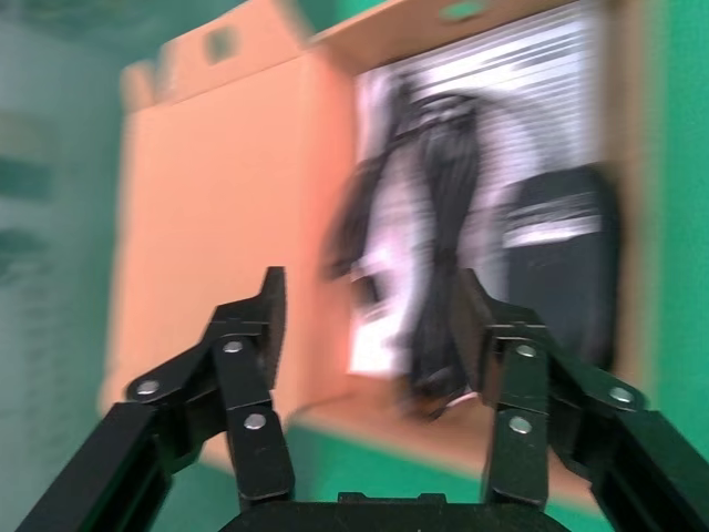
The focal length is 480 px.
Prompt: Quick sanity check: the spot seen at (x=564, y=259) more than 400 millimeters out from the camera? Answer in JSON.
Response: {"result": false}

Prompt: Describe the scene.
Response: A black two-fingered gripper is open above an open cardboard box on a green surface. Inside the box are a bundled black cable, a dark rounded object and something silvery with ridges. The view is blurry beyond the gripper.

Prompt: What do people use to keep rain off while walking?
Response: An umbrella

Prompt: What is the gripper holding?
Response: Nothing

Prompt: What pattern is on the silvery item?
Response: Parallel lines or ridges

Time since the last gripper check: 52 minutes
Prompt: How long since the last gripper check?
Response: It has been 52 minutes since the last gripper check.

